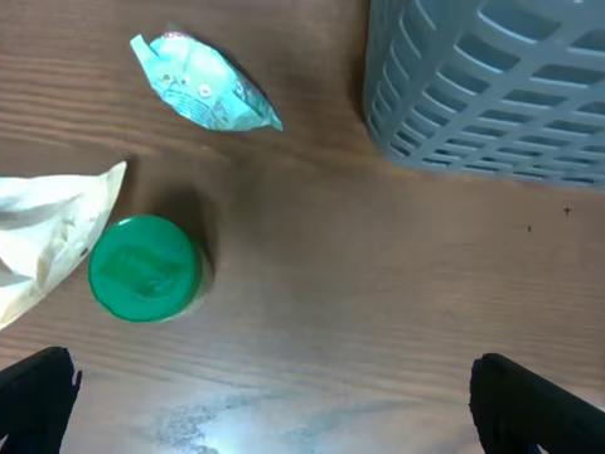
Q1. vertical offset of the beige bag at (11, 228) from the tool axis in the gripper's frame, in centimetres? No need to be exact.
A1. 6 centimetres down

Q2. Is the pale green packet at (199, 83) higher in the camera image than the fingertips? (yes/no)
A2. yes

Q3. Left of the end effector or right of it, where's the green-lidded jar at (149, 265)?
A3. left

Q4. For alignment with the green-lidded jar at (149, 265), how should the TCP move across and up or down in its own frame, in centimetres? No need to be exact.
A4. 7 centimetres to the left, then 6 centimetres down

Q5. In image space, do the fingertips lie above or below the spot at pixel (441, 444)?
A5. above

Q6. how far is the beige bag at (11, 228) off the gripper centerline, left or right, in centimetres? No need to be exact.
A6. 19 centimetres to the left

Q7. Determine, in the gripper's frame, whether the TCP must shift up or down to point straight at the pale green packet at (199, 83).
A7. up

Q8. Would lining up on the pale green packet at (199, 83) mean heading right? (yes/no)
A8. no

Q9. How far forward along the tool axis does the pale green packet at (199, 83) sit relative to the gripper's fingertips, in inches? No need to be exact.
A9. 10 inches

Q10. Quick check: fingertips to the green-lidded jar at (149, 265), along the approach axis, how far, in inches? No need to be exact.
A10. 6 inches

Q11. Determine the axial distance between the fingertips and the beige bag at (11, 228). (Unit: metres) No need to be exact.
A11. 0.19 metres

